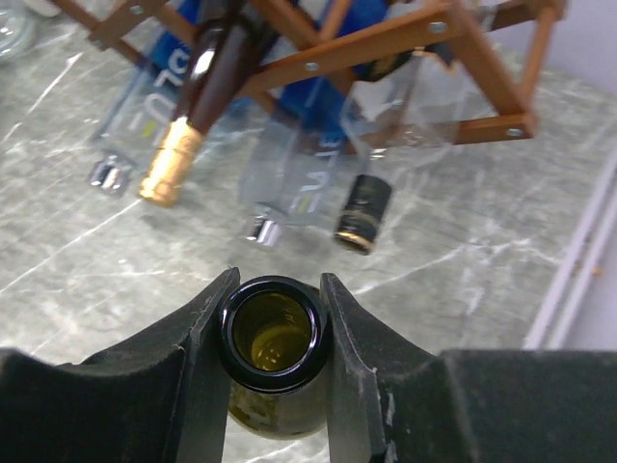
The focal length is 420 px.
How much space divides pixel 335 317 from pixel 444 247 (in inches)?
14.23

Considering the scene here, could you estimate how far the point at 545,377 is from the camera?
0.033 meters

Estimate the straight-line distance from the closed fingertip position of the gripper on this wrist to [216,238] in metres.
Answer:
0.301

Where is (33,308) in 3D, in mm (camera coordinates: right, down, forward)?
(-282, 78, 415)

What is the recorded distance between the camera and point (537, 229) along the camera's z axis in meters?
0.443

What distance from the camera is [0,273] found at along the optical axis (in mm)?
426

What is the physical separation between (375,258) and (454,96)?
0.183 m

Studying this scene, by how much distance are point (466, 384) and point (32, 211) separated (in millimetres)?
520

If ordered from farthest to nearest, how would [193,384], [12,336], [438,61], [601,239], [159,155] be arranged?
[601,239]
[12,336]
[159,155]
[438,61]
[193,384]

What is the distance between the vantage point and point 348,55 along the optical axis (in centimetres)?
29.0

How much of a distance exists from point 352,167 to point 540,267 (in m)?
0.218

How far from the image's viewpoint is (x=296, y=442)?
381mm

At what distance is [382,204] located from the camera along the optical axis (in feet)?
0.932

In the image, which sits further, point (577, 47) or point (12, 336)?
point (577, 47)

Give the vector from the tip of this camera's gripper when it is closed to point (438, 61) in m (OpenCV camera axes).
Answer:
(0.100, -0.135, 0.140)

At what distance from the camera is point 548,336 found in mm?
419

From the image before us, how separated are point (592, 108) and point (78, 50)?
0.618 m

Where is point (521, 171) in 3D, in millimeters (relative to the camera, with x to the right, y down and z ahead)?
(231, -66, 461)

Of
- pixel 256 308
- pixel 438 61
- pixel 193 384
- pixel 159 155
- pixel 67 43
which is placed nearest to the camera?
pixel 193 384

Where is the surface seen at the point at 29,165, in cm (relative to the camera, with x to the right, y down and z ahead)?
(-31.8, -7.5, 46.1)

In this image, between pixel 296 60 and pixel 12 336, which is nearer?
pixel 296 60

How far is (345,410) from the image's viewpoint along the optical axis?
0.257ft

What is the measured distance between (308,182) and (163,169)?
0.151m

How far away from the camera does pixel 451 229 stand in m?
0.442

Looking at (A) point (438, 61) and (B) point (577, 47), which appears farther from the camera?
(B) point (577, 47)

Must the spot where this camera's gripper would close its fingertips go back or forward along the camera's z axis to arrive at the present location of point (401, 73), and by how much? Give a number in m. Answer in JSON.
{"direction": "forward", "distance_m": 0.137}

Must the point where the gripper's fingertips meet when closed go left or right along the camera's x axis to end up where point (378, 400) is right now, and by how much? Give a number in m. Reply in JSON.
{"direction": "right", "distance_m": 0.019}
